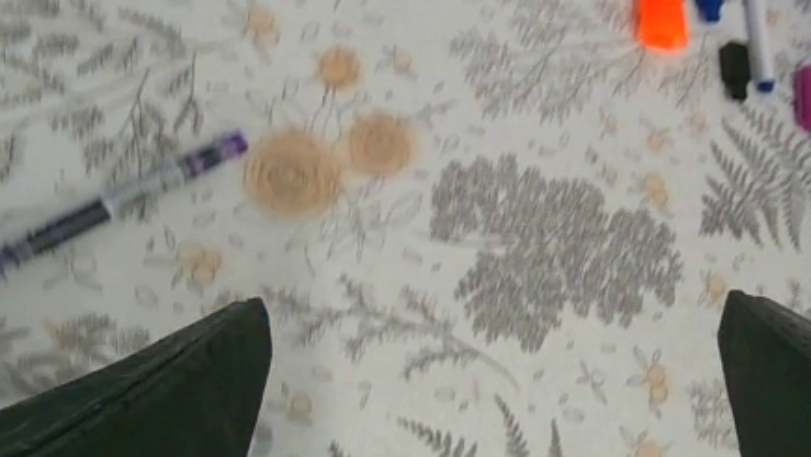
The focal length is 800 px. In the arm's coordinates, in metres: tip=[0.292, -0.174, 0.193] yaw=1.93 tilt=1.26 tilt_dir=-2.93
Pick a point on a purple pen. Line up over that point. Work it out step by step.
Purple pen: pixel (230, 148)
Where the gripper would land: (302, 415)
Offset right in the image ≈ -0.040 m
Offset up in the image ≈ 0.101 m
Image right, in the arm's axes = (cos(yaw), sin(yaw)) = (cos(1.93), sin(1.93)) = (-0.352, 0.936)
Image up, in the arm's axes = (-sin(yaw), cos(yaw)) = (-0.936, -0.352)
Move = offset right × image right + offset up × image up = -0.040 × (-0.352, 0.936) + 0.101 × (-0.936, -0.352) = (-0.080, -0.073) m
New position = tip + move = (0.292, -0.174) + (-0.080, -0.073) = (0.212, -0.247) m
Distance to move = √((-0.080)² + (-0.073)²) = 0.108 m
Lined up already (within 0.02 m)? 0.108 ≥ 0.02, so no
